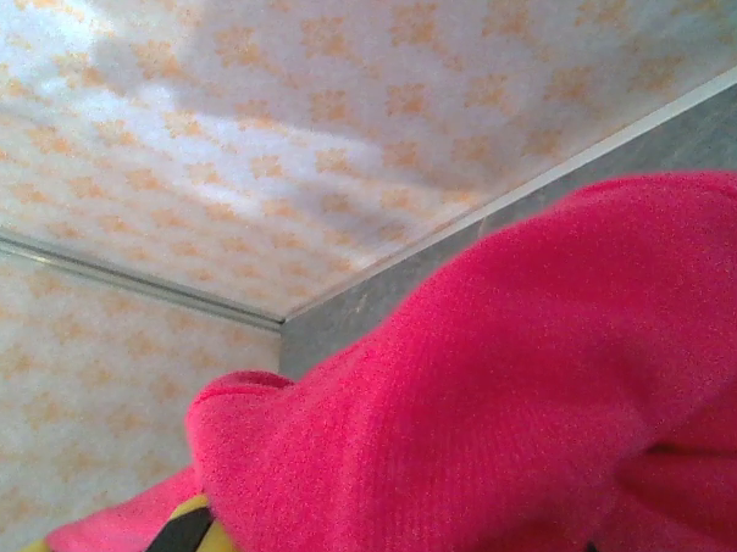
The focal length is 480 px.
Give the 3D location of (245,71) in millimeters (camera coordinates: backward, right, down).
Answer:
(-529, -137, -229)

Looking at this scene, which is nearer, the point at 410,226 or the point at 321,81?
the point at 321,81

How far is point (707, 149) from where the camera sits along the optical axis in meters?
0.50

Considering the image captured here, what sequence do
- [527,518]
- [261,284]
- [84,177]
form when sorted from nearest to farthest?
[527,518] → [84,177] → [261,284]

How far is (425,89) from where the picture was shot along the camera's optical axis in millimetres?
554

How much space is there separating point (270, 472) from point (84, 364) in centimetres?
89.5

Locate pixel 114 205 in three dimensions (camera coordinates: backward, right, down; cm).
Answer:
(-73.7, -39.6, -11.0)

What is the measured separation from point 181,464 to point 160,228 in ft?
1.42

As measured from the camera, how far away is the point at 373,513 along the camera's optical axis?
0.06 meters

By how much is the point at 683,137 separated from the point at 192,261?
2.566 ft

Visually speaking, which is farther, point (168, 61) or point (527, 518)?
point (168, 61)

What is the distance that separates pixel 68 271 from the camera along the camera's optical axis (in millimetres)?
851

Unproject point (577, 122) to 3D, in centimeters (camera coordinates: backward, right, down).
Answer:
(-59.5, 26.3, -19.3)

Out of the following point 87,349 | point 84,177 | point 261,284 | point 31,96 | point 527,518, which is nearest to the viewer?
point 527,518

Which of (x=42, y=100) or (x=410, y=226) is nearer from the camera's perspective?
(x=42, y=100)

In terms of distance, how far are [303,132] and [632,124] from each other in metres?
0.41

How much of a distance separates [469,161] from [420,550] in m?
0.64

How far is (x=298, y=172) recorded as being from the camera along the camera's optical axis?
67.7 cm

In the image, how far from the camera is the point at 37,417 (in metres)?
0.75

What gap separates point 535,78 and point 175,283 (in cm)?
75.5

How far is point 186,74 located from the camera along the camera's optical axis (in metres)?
0.53

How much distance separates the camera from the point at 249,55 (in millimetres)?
512

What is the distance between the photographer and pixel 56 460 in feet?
2.44
